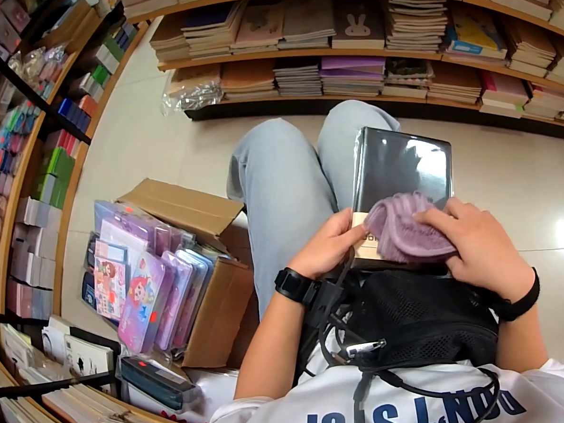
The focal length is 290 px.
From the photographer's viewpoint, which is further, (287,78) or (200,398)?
(287,78)

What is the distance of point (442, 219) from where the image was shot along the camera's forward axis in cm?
29.4

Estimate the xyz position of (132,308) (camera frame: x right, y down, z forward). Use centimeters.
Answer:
(-33.5, 20.1, 54.7)

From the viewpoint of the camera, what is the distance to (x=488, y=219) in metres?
0.281

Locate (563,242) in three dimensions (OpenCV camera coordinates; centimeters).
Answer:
(104.5, 12.6, 70.9)

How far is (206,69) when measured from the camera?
2.934ft

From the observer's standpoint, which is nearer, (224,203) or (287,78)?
(224,203)

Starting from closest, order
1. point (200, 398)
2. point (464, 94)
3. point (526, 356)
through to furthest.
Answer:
1. point (526, 356)
2. point (200, 398)
3. point (464, 94)

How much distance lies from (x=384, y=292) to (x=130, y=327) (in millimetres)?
523

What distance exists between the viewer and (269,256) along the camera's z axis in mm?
428

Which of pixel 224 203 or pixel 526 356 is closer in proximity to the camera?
pixel 526 356

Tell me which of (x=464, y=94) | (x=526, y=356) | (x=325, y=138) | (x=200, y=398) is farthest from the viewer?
(x=464, y=94)

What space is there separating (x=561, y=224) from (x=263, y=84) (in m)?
1.235

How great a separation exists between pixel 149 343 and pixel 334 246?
464 millimetres

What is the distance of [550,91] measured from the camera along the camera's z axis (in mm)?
623

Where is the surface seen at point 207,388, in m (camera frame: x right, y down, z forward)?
(-0.233, 0.477, 0.681)

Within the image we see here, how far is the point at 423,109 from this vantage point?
2.907 ft

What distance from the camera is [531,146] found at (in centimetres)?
80.8

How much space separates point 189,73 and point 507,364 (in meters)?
1.127

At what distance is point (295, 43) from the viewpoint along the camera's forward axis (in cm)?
72.0

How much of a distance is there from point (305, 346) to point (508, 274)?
28.2 centimetres

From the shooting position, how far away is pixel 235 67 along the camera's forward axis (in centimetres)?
95.1

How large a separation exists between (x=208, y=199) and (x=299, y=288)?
502 millimetres
